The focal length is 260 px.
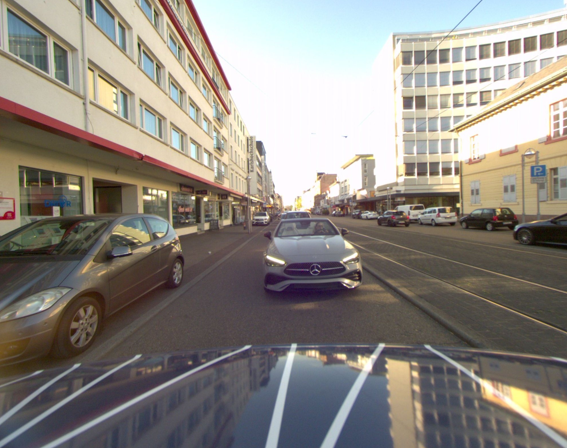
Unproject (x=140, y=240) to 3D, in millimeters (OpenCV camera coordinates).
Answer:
(-2456, 279, 4621)

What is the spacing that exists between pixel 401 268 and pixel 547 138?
17388mm

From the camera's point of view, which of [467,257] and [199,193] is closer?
[467,257]

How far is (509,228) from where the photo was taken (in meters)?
15.2

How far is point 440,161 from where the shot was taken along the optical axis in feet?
117

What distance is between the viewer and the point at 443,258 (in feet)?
25.7

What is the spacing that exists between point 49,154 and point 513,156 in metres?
25.6

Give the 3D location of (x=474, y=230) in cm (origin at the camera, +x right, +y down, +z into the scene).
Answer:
(1323, 43, 1733)

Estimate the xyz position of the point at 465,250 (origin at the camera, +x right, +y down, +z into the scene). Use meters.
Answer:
(6.57, 0.94, 9.06)

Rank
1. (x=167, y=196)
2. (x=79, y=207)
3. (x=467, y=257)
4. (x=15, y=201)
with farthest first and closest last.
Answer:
(x=167, y=196) → (x=79, y=207) → (x=467, y=257) → (x=15, y=201)

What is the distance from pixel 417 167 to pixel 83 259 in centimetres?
4021

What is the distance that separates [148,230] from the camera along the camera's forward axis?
4963mm

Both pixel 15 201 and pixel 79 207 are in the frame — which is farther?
pixel 79 207

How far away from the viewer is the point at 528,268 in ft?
20.7

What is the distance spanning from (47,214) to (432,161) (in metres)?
40.7

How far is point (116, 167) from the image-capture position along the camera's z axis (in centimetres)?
937

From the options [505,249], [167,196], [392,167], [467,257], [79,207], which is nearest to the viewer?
[467,257]

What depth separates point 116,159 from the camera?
7.87m

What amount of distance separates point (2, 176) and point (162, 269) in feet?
15.4

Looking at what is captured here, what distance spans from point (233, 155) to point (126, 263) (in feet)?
97.0

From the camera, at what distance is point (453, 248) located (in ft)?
31.7

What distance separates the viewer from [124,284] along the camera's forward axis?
12.5 ft

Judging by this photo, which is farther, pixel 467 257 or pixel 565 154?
pixel 565 154
